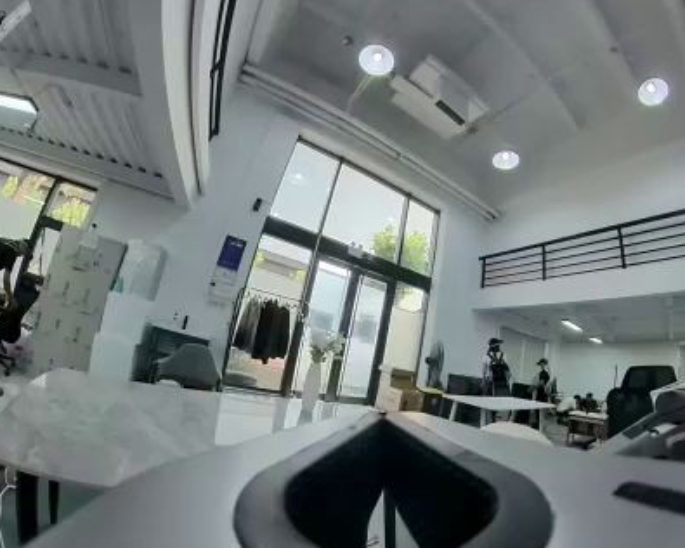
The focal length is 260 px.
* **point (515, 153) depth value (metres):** 4.05
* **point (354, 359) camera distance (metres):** 4.47
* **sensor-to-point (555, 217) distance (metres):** 4.23
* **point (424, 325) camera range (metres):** 5.08
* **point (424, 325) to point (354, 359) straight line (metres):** 1.64
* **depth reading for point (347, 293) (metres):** 4.63
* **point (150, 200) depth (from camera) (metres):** 3.28
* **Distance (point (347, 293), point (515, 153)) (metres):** 4.11
